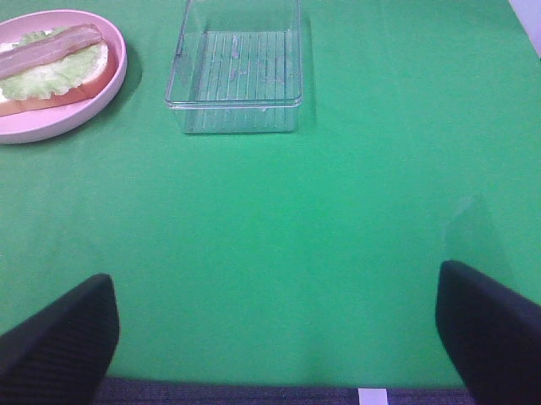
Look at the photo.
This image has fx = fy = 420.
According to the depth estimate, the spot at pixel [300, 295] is 33 centimeters from the camera.
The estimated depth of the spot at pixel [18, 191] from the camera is 40 centimeters.
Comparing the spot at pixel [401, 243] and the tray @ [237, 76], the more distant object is the tray @ [237, 76].
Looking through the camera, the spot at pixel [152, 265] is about 36 centimeters away.
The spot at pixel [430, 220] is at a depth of 37 centimeters.
